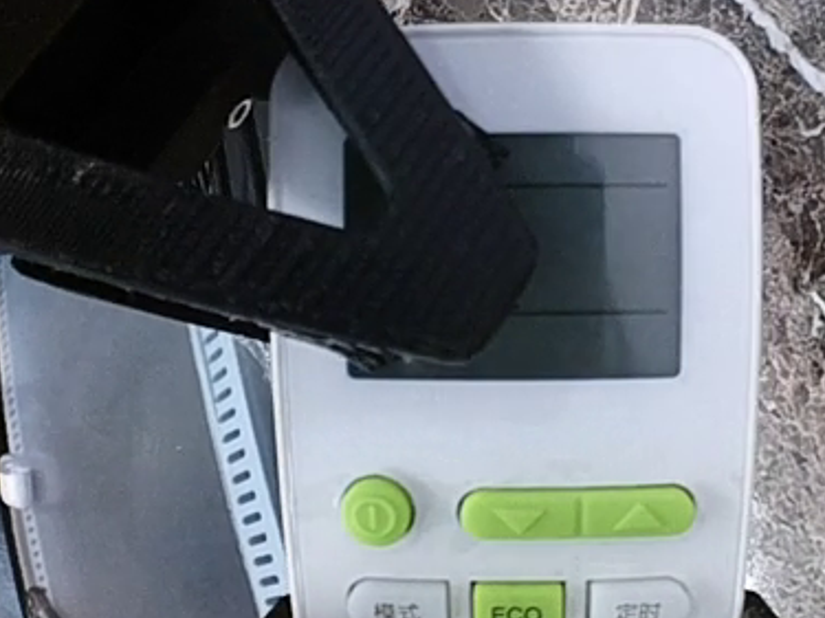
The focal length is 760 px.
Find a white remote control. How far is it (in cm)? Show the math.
Position in the image: (518, 524)
Edges: (278, 402), (755, 402)
Size in pixels = 755 − 278 = 477 px
Actual size ≈ 5.2 cm
Distance = focal length × actual size ÷ size in pixels = 760 × 5.2 ÷ 477 = 8.3 cm
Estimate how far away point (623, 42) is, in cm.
7.7
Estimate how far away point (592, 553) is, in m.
0.078
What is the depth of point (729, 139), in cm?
7.7
